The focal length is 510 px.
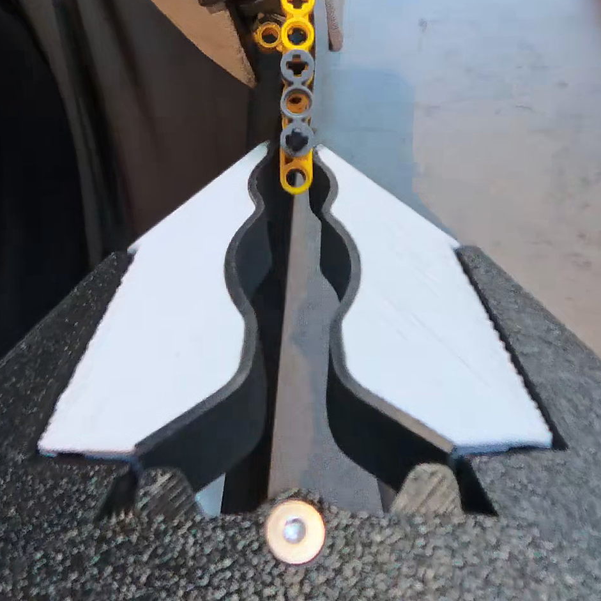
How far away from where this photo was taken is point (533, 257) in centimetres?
16.4

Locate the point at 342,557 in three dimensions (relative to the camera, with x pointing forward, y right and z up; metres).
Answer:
(0.056, 0.004, -0.024)

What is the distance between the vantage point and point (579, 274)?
0.163 m

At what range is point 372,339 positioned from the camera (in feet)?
0.265

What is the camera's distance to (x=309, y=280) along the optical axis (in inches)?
6.74

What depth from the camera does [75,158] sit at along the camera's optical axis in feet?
0.802

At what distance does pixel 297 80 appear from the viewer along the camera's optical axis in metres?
0.105

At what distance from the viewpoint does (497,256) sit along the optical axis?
0.165m

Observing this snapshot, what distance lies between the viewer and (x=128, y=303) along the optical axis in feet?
0.282

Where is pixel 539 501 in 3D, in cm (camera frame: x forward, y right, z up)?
(6.4, 2.7, -2.1)

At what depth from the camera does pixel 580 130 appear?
15.9 cm

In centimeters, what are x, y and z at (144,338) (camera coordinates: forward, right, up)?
(8.0, -2.4, -0.5)
